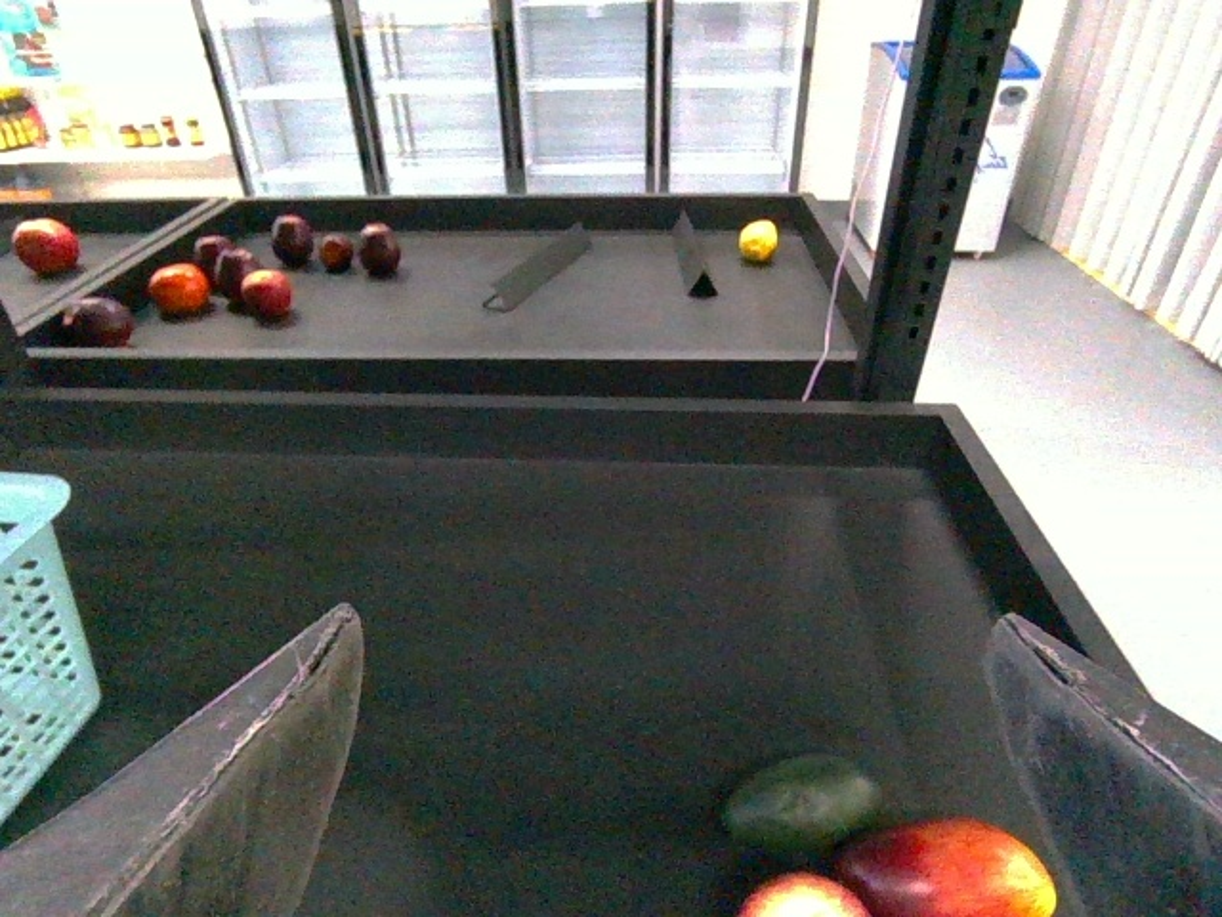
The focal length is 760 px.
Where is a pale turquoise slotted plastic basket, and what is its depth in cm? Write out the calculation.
Location: (37, 631)
Edges: (50, 476), (50, 765)
Span in pixels = 765 - 476 = 289 px
Real span: about 20.3 cm
Depth = focal length * real span / span in pixels = 760 * 20.3 / 289 = 53.4 cm
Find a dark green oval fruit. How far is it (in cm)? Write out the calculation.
Location: (800, 803)
Edges: (735, 839), (867, 774)
Span in pixels = sqrt((867 - 735)^2 + (839 - 774)^2) = 147 px
Real span: about 9.4 cm
Depth = focal length * real span / span in pixels = 760 * 9.4 / 147 = 48.6 cm
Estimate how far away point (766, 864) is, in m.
0.477
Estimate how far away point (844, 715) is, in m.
0.575
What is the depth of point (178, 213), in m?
1.582
